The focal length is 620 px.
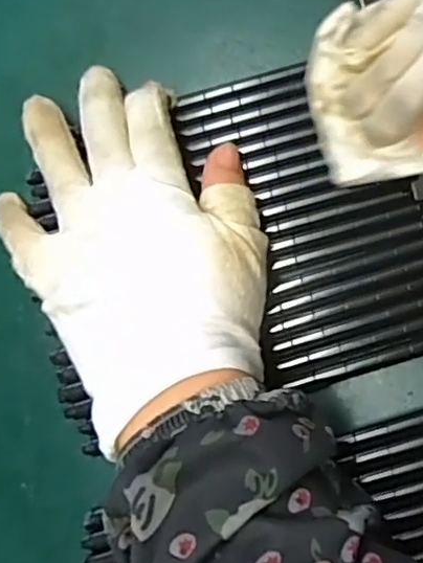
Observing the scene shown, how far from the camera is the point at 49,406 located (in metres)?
0.297

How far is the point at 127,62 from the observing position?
0.304 m

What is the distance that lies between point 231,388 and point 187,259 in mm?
55

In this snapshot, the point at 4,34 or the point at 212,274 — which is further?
the point at 4,34

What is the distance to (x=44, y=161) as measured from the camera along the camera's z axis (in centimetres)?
29.0

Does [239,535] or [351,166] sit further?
[351,166]

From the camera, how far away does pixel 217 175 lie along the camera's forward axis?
0.869ft

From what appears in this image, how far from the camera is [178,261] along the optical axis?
0.249 metres

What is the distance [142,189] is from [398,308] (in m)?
0.119

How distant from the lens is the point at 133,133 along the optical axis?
27.3 cm

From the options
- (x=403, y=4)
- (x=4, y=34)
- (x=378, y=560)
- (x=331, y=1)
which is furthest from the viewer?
(x=4, y=34)

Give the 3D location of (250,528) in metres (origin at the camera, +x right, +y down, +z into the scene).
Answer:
(0.013, 0.070, 0.194)

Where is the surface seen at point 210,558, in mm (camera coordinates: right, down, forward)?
(2, 78, 198)

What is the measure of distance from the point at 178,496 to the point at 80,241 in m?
0.117

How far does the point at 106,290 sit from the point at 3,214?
7.9 centimetres

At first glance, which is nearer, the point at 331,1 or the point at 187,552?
the point at 187,552

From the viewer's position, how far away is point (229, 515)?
19.6 cm

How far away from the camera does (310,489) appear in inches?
8.12

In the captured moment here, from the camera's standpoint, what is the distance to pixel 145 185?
26.5 cm

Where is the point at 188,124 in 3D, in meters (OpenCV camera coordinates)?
(-0.010, -0.075, 0.289)

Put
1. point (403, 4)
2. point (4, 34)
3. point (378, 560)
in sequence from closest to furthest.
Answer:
1. point (378, 560)
2. point (403, 4)
3. point (4, 34)

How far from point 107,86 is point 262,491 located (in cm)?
19.3
